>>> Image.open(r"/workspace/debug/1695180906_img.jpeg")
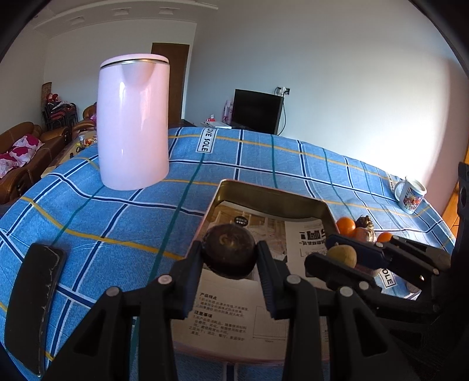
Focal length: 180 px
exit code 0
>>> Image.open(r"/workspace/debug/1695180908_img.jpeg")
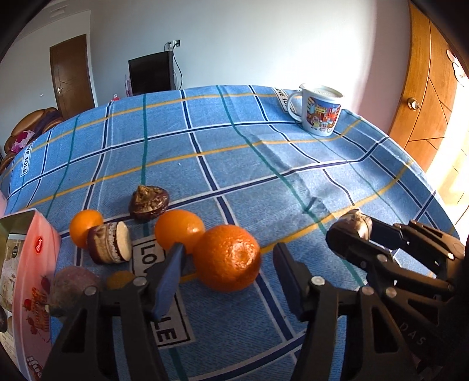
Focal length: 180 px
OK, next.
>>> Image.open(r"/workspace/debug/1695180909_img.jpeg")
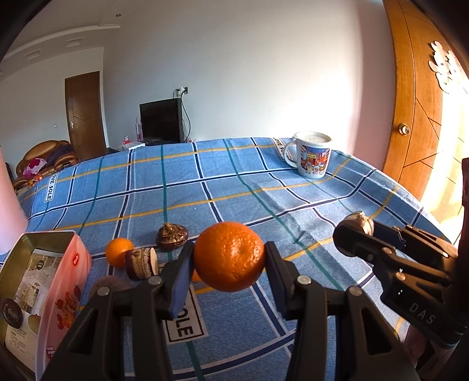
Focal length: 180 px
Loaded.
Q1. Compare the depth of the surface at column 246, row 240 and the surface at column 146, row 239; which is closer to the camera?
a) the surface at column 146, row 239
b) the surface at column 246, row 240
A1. b

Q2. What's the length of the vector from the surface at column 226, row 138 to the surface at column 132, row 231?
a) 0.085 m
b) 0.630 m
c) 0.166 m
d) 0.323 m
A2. d

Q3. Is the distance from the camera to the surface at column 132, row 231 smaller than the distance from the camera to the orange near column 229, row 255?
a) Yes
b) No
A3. b

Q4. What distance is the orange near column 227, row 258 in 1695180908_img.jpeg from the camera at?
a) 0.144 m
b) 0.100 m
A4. b

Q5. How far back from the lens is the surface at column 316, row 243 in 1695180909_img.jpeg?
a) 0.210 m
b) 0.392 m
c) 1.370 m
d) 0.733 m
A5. a

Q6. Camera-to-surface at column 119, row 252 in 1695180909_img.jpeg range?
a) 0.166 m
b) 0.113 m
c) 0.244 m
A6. a

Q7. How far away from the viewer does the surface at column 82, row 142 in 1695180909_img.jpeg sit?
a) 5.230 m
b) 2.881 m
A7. b

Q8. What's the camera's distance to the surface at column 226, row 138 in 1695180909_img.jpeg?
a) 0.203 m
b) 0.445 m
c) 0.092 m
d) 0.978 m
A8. b

